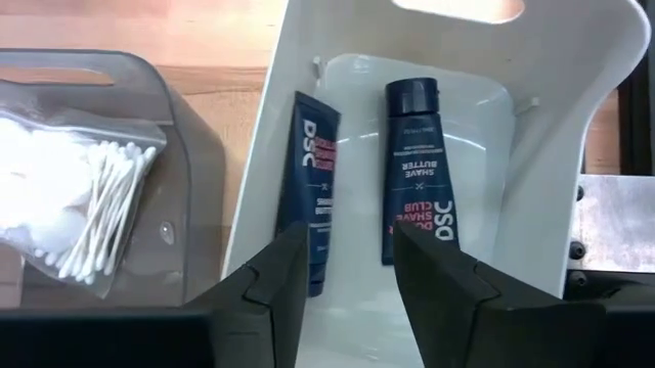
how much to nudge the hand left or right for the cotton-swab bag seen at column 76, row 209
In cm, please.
left by 14.4
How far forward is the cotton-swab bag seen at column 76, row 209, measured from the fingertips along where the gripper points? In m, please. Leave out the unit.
0.064
